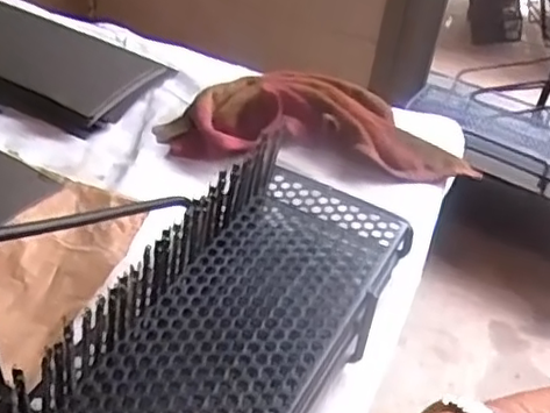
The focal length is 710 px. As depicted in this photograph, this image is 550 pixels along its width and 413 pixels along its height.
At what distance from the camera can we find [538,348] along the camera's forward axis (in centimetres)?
143.4

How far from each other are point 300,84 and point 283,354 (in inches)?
16.83

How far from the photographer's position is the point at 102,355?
18.16 inches

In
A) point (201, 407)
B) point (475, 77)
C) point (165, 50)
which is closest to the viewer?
point (201, 407)

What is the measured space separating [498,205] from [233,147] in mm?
852

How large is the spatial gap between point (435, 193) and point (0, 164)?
1.550 ft

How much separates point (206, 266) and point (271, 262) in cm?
4.9

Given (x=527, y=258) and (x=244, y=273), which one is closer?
(x=244, y=273)

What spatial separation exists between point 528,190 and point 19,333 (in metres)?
1.15

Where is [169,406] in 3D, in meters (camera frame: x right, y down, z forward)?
(-0.066, 0.123, 0.440)

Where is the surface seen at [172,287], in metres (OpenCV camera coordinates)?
(-0.074, 0.058, 0.507)

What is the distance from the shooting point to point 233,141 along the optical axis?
2.486ft

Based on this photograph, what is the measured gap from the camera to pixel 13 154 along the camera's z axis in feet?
2.46

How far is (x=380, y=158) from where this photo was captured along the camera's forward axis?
77.7 cm

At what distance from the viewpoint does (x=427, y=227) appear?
31.03 inches

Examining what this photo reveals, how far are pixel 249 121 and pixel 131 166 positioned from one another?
0.477ft

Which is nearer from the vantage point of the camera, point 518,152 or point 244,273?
point 244,273

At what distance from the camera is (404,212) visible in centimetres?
78.7

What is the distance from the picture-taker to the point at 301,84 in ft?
2.72

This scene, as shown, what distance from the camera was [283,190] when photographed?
607 millimetres

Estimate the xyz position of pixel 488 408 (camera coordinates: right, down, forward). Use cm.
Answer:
(11.1, 10.5, 37.8)

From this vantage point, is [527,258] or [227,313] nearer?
[227,313]

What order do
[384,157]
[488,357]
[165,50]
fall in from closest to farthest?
1. [384,157]
2. [165,50]
3. [488,357]
